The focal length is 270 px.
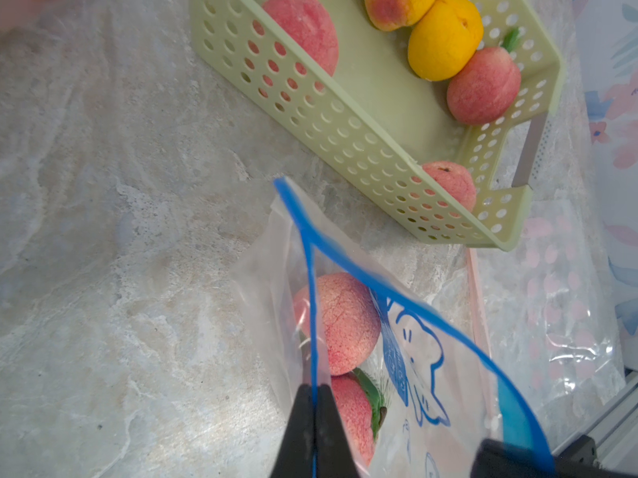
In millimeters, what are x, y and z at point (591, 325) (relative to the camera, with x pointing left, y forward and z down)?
(-417, 412, 123)

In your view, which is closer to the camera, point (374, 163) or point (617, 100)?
point (374, 163)

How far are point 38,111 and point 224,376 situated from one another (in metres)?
0.20

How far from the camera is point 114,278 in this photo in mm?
172

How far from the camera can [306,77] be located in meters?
0.17

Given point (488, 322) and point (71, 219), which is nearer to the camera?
point (71, 219)

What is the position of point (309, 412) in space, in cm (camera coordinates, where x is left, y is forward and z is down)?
(0.3, 7.8, 4.8)

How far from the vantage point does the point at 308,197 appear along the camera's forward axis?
0.23 meters

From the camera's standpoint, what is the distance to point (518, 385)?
1.088 ft

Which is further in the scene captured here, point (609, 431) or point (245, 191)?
point (609, 431)

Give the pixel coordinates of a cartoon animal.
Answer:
(419,347)

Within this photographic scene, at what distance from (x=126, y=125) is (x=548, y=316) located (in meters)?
0.51

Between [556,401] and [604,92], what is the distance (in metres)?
0.49

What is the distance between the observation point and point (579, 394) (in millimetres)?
387

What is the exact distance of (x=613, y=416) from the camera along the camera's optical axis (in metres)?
0.42

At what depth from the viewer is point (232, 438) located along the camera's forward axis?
19.5 cm

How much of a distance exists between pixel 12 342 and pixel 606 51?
0.82 metres

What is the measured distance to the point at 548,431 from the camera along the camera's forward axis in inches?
13.86
